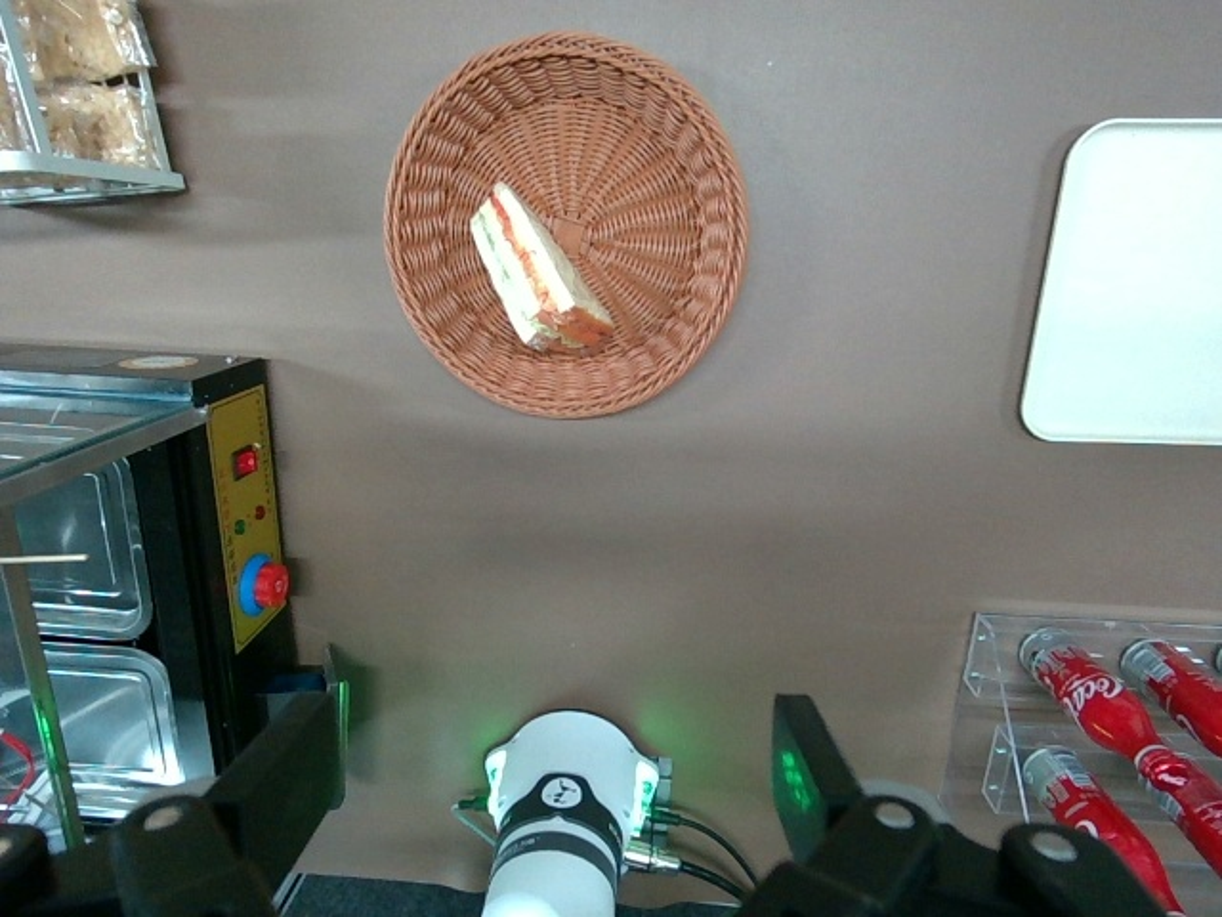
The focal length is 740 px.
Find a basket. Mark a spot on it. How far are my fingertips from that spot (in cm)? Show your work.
Where the fingertips would meet: pixel (561, 705), depth ≈ 16.3 cm
Basket: pixel (592, 128), depth ≈ 60.3 cm
Forward = object depth - fingertip depth = 60.3 - 16.3 = 44.0 cm
Right of the fingertips ≈ -0.7 cm
Down from the fingertips ≈ -32.9 cm
Total distance = sqrt(forward^2 + right^2 + down^2) = sqrt(44.0^2 + (-0.7)^2 + (-32.9)^2) = 54.9 cm
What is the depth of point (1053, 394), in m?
0.65
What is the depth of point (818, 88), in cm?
59.7
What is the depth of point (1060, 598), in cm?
71.6
